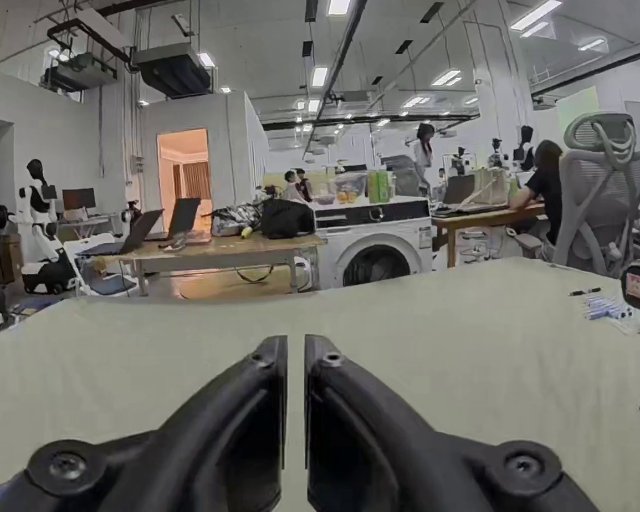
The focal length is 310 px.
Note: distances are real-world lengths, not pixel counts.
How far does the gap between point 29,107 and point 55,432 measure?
5426 millimetres

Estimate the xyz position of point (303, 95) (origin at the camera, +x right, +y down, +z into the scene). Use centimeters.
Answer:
(-41.2, -446.6, 799.2)

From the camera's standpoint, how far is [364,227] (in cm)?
147.9

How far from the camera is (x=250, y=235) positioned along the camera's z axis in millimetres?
1469

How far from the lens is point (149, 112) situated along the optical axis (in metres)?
5.40

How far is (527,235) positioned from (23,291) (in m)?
4.78

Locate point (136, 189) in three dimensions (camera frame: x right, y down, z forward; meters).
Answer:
(-3.645, -1.213, 5.446)

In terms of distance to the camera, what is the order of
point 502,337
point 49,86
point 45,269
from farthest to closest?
point 49,86
point 45,269
point 502,337

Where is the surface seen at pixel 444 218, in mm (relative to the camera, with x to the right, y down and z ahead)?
(627, -173, 1507)

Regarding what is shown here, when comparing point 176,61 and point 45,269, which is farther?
point 176,61

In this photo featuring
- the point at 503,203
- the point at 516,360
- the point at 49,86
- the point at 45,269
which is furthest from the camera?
the point at 49,86

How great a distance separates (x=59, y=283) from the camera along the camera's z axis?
8.845ft

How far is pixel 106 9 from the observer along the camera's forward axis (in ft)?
8.71

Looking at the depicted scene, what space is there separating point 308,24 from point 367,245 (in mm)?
7333

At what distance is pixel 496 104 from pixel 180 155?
22.567 feet

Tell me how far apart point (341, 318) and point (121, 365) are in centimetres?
59.6

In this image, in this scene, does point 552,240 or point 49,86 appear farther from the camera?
point 49,86

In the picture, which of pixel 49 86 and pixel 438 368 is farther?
pixel 49 86

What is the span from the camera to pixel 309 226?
4.759 ft

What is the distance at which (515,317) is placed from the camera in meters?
0.74

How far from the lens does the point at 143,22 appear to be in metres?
4.51

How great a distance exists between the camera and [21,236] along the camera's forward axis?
3.16 metres

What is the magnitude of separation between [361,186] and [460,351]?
3.822ft
